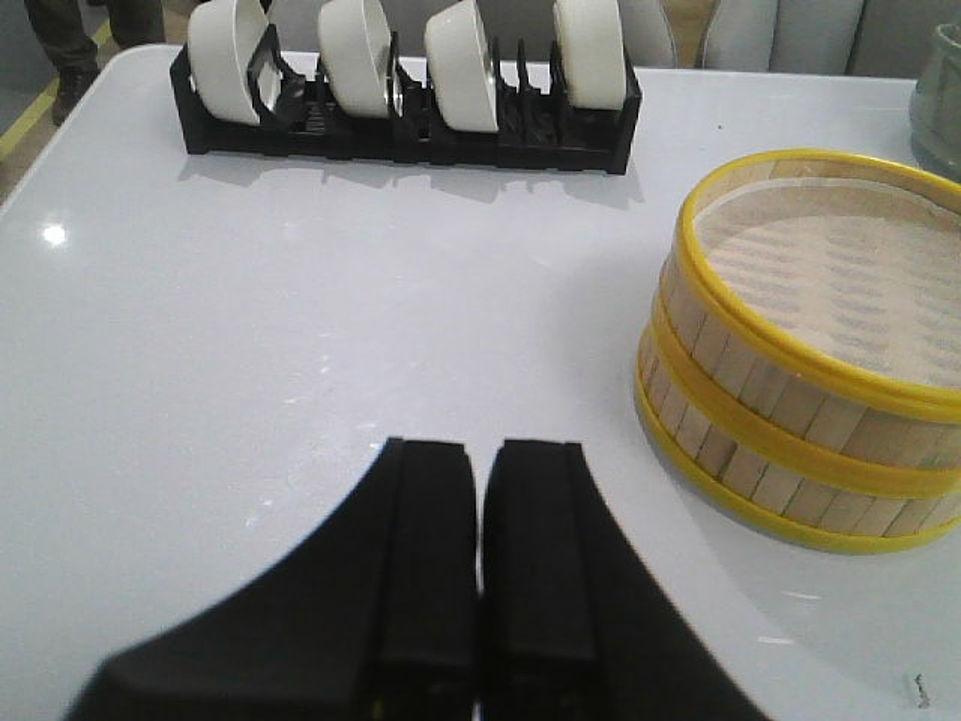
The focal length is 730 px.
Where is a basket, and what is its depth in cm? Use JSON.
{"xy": [799, 356], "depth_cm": 34.2}
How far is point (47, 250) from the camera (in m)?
0.561
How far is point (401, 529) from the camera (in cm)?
8.9
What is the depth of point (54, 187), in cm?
62.0
